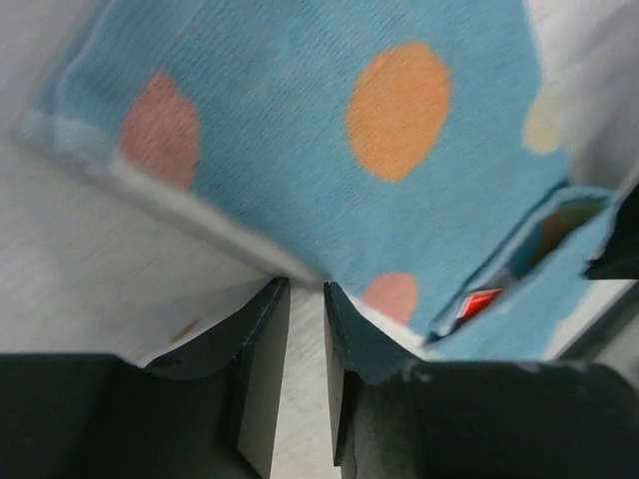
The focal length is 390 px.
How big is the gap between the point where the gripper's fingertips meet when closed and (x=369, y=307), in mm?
47

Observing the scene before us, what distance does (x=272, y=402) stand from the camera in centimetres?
11.1

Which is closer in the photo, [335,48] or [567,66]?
[335,48]

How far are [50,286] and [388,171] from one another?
11.9cm

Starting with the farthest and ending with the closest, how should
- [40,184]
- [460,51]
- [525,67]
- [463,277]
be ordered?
[463,277], [525,67], [460,51], [40,184]

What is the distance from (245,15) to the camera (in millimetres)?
102

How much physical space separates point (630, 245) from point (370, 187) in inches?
7.77

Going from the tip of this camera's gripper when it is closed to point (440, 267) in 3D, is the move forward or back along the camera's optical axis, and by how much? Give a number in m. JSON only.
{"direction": "forward", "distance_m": 0.048}

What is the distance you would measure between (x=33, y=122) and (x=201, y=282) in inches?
2.61

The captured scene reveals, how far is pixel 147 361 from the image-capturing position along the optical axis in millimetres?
138

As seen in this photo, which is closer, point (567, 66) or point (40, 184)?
point (40, 184)

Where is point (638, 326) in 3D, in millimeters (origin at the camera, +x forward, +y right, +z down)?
(525, 435, 112)

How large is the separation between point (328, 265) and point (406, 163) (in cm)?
5.2

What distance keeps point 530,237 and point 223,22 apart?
19.9 cm

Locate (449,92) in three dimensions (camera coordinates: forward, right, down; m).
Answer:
(0.151, 0.051, -0.059)

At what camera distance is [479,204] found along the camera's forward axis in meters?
0.193

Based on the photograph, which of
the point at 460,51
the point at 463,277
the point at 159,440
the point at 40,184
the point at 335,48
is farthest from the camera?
the point at 463,277

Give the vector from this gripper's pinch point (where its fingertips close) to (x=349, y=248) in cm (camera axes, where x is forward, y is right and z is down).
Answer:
(1.1, 1.8, -1.5)

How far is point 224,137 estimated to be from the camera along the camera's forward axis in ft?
0.376

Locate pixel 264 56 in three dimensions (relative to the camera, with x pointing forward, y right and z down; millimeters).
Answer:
(110, -15, -53)

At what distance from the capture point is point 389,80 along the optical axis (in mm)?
135

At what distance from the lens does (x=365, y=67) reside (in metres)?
0.128

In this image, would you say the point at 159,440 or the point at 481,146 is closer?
the point at 159,440

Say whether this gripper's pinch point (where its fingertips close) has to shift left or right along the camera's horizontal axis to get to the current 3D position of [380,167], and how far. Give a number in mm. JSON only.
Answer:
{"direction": "right", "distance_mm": 29}

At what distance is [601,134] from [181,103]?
241mm

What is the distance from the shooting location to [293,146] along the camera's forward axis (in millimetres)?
127

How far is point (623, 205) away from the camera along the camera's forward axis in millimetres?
246
